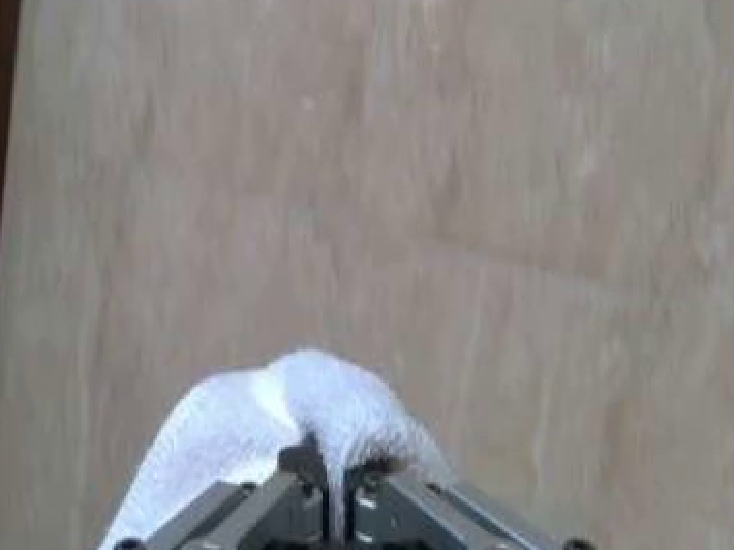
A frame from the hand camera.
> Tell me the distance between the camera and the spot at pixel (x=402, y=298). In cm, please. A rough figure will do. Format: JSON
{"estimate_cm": 40}
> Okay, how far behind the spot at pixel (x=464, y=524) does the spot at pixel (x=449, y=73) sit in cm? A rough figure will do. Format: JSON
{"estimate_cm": 24}
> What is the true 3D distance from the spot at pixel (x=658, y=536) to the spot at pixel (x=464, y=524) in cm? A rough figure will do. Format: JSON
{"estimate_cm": 28}
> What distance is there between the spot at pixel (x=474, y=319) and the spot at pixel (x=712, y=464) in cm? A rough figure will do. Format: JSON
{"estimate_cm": 13}
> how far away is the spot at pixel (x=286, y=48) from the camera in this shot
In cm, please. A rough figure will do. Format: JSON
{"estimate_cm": 40}
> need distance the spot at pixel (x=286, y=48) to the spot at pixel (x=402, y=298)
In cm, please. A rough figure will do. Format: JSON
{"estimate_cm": 13}
